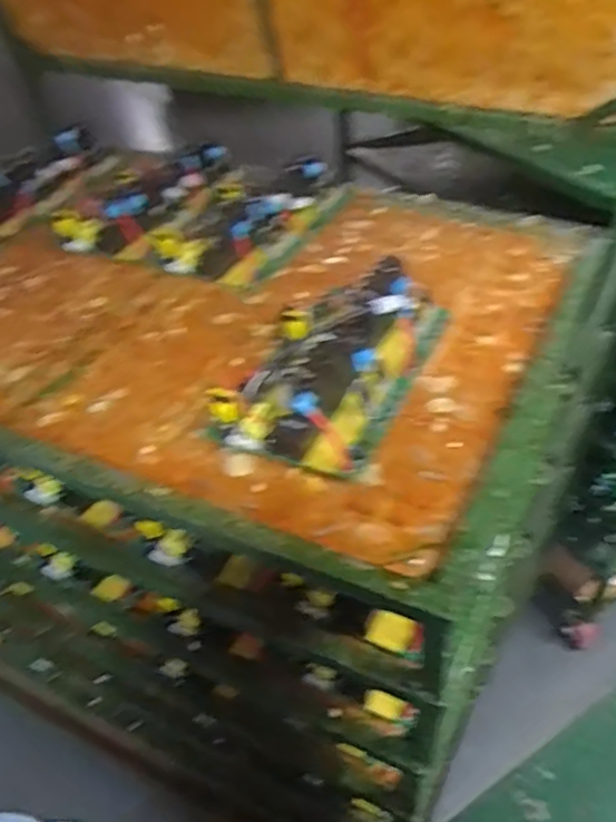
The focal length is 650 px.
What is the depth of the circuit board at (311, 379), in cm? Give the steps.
Edges: (397, 256), (222, 446)
Real size: about 22.3 cm
Size in the image = sqrt((397 - 222)^2 + (446 - 256)^2) = 258 px
Distance = focal length * real size / size in the image = 650 * 22.3 / 258 = 56.2 cm
